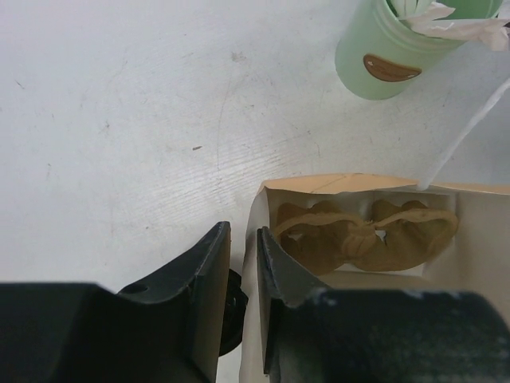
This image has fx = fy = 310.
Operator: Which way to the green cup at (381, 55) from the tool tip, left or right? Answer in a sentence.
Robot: With the gripper as reference, the green cup at (381, 55) sits to the right.
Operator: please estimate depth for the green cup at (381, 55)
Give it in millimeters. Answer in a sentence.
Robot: Judging by eye, the green cup at (381, 55) is 298 mm from the camera.
